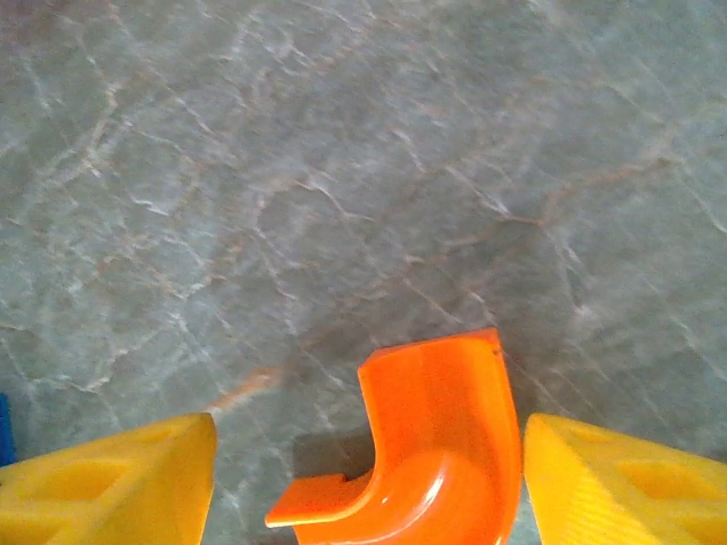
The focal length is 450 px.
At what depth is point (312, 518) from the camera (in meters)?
0.10

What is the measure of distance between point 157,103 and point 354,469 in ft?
0.39

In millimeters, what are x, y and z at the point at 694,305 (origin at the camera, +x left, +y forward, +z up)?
(-75, 99, -7)

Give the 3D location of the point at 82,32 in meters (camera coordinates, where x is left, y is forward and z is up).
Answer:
(0.085, 0.135, 0.073)

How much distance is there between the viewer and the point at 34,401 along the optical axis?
0.487 ft

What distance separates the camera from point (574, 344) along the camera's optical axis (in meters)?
0.11

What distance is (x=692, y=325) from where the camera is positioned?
9.9 cm

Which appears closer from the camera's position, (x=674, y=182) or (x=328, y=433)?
(x=674, y=182)

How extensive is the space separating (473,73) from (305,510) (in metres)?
0.11

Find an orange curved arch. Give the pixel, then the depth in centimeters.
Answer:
(438, 456), 10.0 centimeters

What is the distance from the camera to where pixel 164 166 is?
13.1 cm

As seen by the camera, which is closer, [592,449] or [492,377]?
[592,449]

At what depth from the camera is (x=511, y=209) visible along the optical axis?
108 mm

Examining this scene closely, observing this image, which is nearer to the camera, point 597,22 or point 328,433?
point 597,22

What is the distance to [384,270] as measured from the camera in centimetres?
11.6

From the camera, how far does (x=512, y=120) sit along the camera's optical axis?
106 mm

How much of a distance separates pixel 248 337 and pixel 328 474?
0.04 meters

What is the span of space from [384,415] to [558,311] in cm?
4.8
